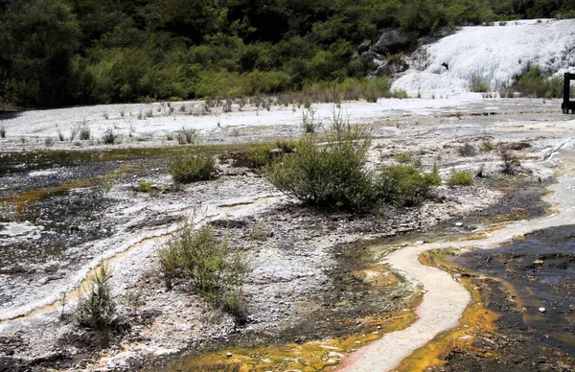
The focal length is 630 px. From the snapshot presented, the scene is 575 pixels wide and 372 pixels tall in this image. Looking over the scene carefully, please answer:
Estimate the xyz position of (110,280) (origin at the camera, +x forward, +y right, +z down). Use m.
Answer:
(6.50, -1.81, 0.97)

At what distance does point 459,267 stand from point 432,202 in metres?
2.90

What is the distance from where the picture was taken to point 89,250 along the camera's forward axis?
755cm

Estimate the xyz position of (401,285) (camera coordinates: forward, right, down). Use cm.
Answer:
(650, 116, 102)

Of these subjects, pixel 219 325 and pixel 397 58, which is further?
pixel 397 58

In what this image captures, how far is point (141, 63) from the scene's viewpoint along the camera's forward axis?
3281cm

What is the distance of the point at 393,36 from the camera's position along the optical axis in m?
42.1

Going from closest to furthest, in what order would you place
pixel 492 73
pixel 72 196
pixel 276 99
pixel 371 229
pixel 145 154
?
pixel 371 229 → pixel 72 196 → pixel 145 154 → pixel 276 99 → pixel 492 73

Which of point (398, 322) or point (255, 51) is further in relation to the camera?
point (255, 51)

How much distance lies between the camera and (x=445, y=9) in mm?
42719

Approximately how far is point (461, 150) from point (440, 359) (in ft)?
31.4

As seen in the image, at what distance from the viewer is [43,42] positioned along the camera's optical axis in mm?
26750

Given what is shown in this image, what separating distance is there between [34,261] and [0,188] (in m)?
4.77

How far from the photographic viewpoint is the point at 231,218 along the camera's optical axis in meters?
8.90

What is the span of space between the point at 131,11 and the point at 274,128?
3013 centimetres

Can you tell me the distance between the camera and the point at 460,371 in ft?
15.4

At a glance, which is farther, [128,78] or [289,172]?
[128,78]

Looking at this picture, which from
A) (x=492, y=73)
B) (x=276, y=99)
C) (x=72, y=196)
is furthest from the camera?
(x=492, y=73)

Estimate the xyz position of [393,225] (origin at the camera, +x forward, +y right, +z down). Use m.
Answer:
(8.80, 1.47, 0.55)

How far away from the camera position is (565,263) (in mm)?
6984

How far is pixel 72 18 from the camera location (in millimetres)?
31328

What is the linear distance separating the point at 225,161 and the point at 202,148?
2089 millimetres

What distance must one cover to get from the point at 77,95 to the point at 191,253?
964 inches
